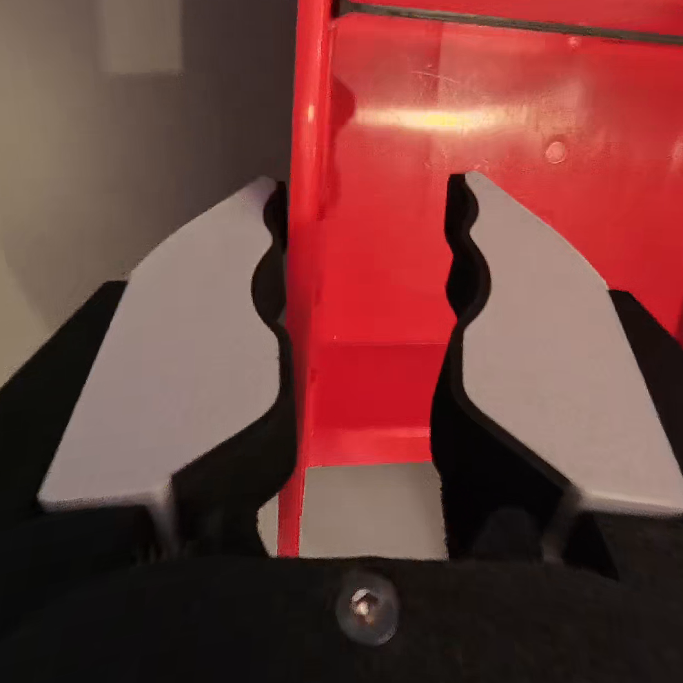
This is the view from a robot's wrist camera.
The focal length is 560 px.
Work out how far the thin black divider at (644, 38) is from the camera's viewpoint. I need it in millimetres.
Approx. 155 mm.
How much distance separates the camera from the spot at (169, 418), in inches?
Approx. 3.0 in.
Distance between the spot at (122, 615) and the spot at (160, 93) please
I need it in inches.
Approx. 6.8 in.
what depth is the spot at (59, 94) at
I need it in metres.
Approx. 0.178 m.
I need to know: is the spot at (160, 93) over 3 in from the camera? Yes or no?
Yes.
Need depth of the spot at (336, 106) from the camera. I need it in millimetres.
Approx. 185 mm.
